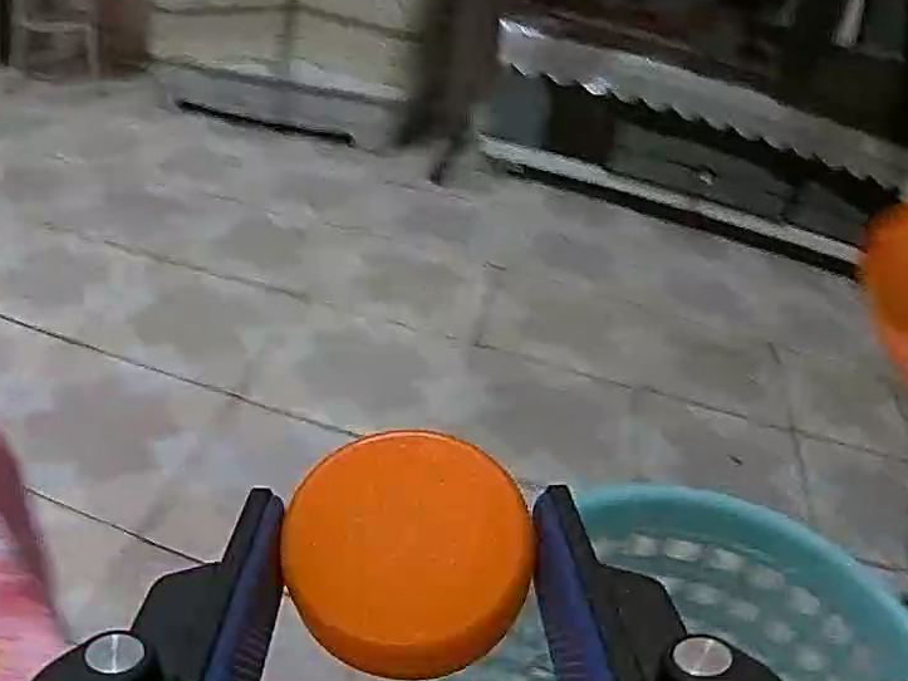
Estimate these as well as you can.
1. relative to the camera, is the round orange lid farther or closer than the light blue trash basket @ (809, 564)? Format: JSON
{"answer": "closer"}
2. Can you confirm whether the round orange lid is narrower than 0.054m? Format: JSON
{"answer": true}
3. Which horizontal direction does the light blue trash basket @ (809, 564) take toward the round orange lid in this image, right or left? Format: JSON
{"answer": "left"}
